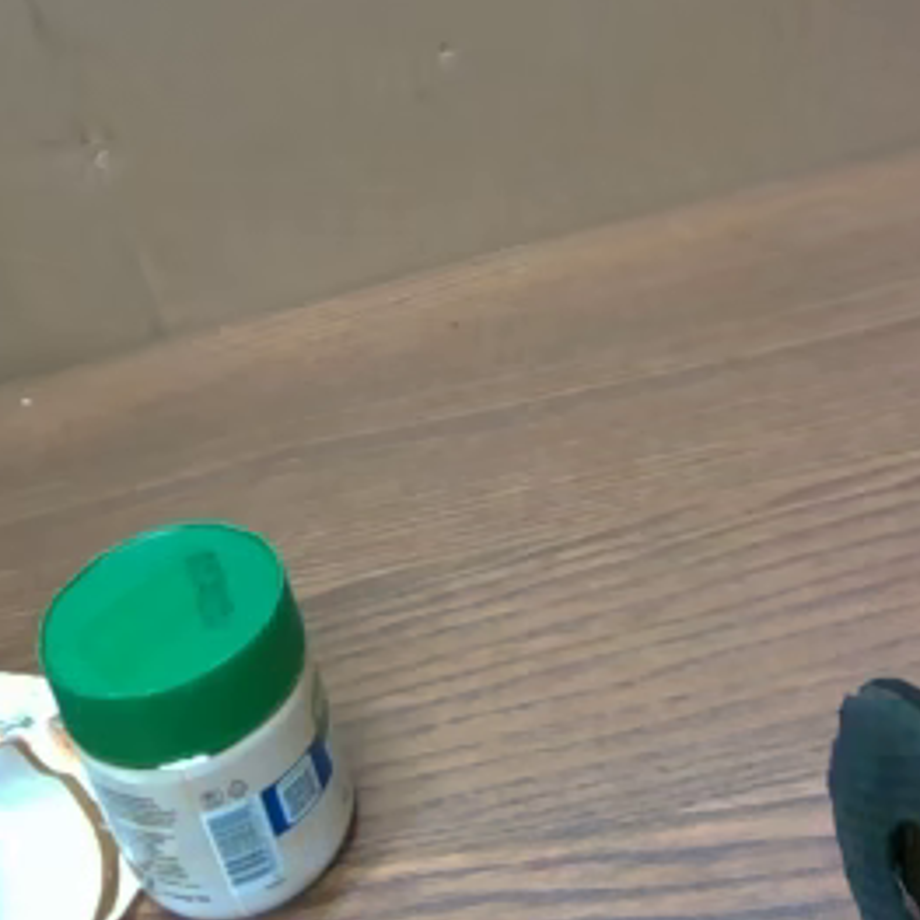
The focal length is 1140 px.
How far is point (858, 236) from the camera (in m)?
0.53
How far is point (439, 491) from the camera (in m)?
0.45
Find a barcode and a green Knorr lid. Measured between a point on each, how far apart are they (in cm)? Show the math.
Barcode: pixel (239, 830), depth ≈ 28.1 cm
Green Knorr lid: pixel (176, 624), depth ≈ 28.4 cm
Difference across the image ≈ 5.3 cm
Depth difference = 28.4 − 28.1 = 0.3 cm
Total distance = √(difference across the image² + depth difference²) = √(5.3² + 0.3²) = 5.3 cm
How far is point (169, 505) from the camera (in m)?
0.50
